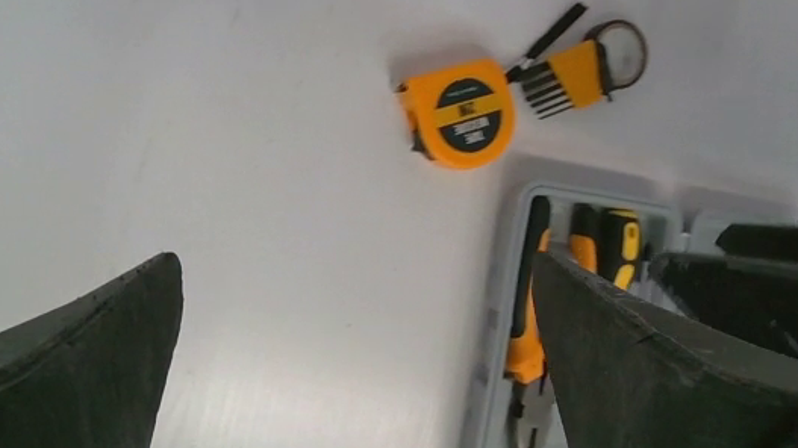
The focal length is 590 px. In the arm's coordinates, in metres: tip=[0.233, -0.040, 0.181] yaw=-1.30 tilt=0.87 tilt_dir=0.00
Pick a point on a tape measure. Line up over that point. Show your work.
Tape measure: at (459, 108)
Spot straight below the gripper: (263, 214)
Offset right in the picture ≈ 0.104 m
Offset up in the picture ≈ 0.056 m
Picture right, in the arm's axes = (cos(yaw), sin(yaw)) = (cos(-1.30), sin(-1.30)) = (0.267, -0.964)
Picture up, in the arm's axes = (-sin(yaw), cos(yaw)) = (0.964, 0.267)
Move = offset right × picture right + offset up × picture up = 0.104 × (0.267, -0.964) + 0.056 × (0.964, 0.267) = (0.082, -0.085) m
New position = tip + move = (0.233, -0.040) + (0.082, -0.085) = (0.315, -0.125) m
Distance to move = √(0.082² + (-0.085)²) = 0.118 m
Lined up already (within 0.02 m)? 0.118 ≥ 0.02, so no
